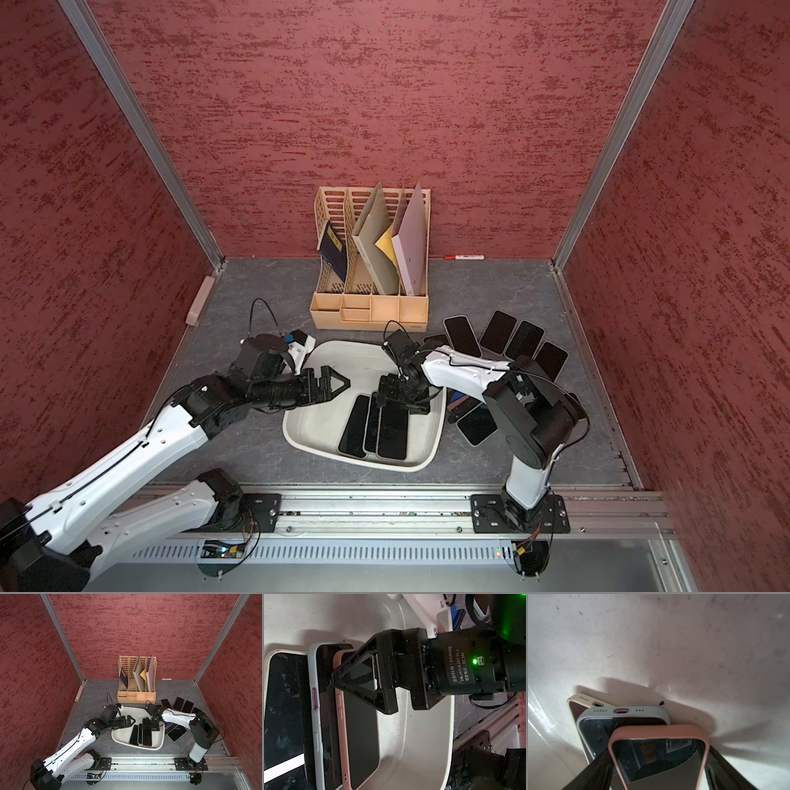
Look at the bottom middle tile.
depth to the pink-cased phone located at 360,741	11.3 inches
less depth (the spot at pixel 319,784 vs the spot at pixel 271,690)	the spot at pixel 271,690
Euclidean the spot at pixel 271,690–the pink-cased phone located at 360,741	4.6 inches
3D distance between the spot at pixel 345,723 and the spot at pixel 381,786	4.0 inches
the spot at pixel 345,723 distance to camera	10.4 inches
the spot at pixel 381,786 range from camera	12.6 inches
